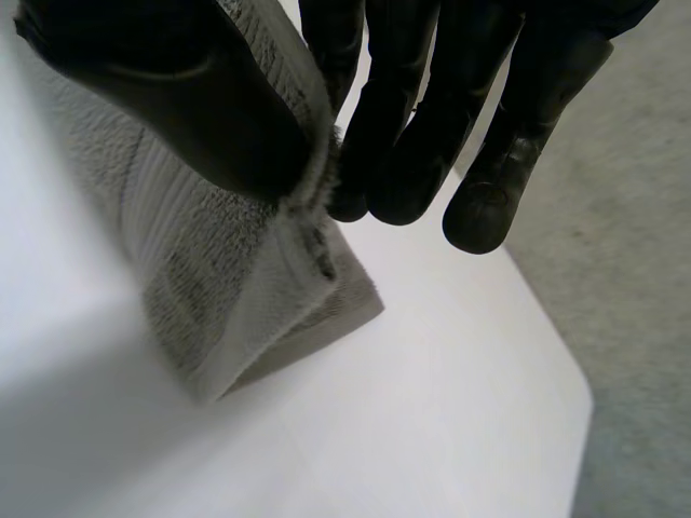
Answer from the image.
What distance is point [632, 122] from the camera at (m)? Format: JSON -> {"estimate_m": 0.570}
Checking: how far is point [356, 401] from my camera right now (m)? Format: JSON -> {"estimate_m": 0.328}
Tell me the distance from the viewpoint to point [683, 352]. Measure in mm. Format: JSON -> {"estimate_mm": 598}
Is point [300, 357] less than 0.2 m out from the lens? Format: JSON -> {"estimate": false}
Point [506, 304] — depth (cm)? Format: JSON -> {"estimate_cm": 59.7}
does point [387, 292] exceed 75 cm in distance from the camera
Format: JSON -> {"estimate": false}
